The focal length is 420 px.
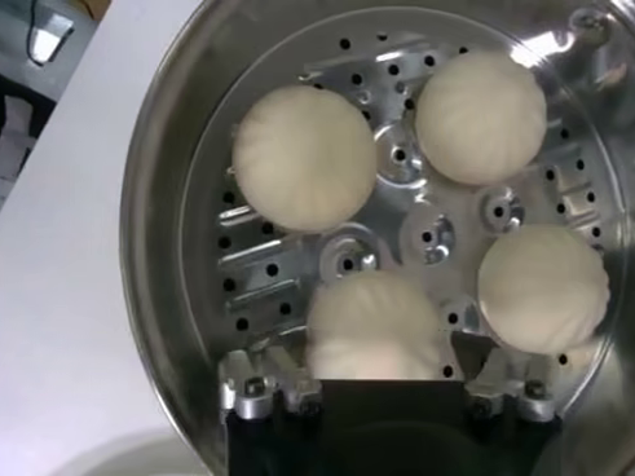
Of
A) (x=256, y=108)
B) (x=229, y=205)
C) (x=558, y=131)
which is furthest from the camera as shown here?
(x=558, y=131)

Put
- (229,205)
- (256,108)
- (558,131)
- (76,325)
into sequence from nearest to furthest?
(256,108) < (229,205) < (558,131) < (76,325)

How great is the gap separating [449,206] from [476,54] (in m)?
0.087

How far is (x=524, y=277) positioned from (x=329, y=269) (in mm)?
108

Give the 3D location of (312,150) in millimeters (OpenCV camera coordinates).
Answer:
(-2, -41, 203)

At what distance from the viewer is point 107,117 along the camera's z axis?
0.385 m

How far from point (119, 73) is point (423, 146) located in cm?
29.0

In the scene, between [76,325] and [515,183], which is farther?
[76,325]

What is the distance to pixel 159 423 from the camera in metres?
0.371

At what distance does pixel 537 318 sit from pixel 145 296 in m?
0.192

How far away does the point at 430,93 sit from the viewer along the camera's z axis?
234mm

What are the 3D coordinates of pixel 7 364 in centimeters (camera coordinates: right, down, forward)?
(-24.8, 10.1, 36.4)

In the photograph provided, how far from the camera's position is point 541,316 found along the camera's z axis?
217 mm

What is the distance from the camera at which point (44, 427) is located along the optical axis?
36.3 cm

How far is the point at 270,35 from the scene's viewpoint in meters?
0.229

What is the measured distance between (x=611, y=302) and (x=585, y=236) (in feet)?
0.148

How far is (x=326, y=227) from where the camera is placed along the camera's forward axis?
0.223 meters

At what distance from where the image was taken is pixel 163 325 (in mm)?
179

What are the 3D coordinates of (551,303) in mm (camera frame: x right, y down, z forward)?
(125, 35, 214)

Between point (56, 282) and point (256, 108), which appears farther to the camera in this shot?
point (56, 282)

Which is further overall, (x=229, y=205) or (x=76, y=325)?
(x=76, y=325)

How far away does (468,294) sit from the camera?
0.818 ft

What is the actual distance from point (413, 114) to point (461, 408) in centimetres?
17.4
